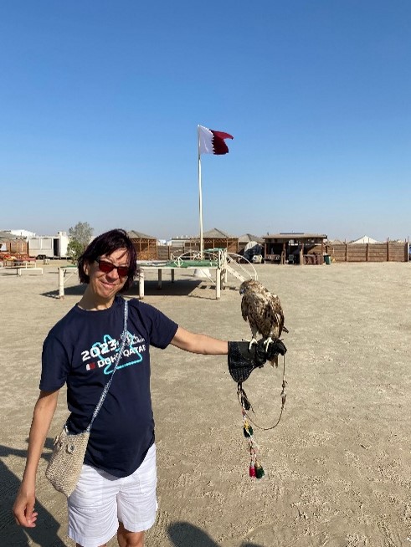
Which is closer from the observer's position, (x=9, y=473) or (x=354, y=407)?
(x=9, y=473)

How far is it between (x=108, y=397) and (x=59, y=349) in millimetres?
317

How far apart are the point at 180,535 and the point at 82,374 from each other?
1754 mm

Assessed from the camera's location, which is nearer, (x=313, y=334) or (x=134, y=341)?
(x=134, y=341)

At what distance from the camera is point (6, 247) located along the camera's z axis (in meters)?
40.1

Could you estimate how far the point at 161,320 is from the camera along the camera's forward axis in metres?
1.95

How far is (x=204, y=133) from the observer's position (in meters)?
15.6

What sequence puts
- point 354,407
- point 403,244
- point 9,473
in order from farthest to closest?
point 403,244
point 354,407
point 9,473

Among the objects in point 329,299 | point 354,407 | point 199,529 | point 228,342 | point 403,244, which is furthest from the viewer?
point 403,244

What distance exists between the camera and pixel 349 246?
109 feet

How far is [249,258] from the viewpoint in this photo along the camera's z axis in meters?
36.2

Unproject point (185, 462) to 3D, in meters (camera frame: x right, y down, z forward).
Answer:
(-0.19, 1.75, 3.55)

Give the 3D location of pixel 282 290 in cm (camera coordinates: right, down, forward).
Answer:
(311, 69, 1553)

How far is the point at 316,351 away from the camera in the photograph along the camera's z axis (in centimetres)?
728

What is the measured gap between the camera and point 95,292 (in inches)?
67.9

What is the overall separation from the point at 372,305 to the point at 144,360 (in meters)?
12.0

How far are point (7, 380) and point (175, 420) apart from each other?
9.48 ft

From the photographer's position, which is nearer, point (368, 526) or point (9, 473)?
point (368, 526)

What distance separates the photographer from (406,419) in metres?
4.41

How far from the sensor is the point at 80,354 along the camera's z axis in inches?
64.9

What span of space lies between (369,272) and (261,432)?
20773 mm

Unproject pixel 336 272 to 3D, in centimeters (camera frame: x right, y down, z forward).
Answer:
(796, -8, 2330)

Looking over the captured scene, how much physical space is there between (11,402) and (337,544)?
13.5ft
